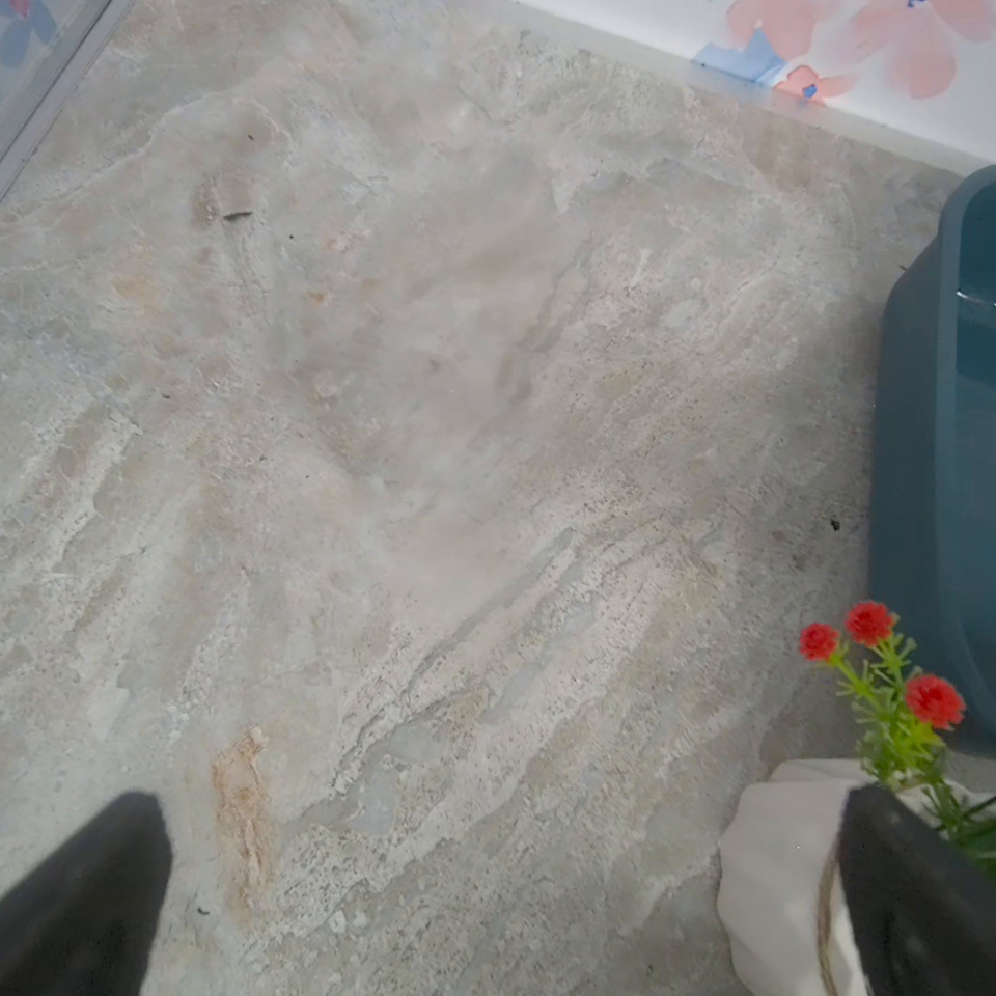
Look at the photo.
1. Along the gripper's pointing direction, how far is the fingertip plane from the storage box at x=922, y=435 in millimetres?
179mm
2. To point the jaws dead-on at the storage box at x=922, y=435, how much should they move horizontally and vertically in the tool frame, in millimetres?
164mm right / 39mm down
